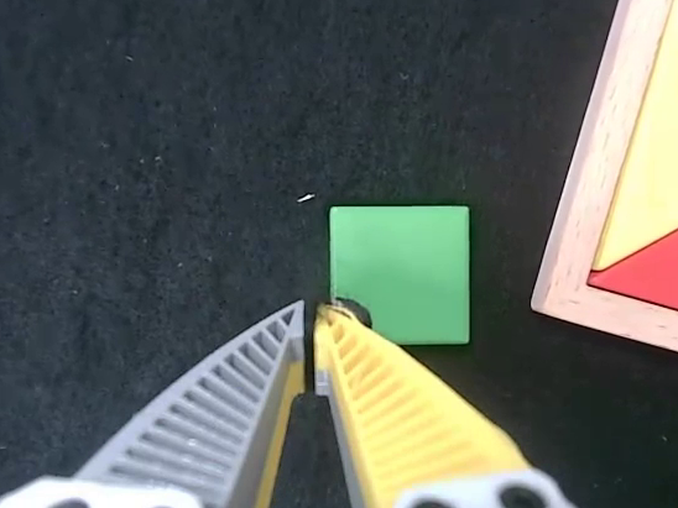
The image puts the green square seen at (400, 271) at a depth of 0.141 m.
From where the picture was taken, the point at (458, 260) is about 0.141 m away.
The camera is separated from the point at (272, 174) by 0.151 m.
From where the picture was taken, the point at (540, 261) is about 0.151 m away.
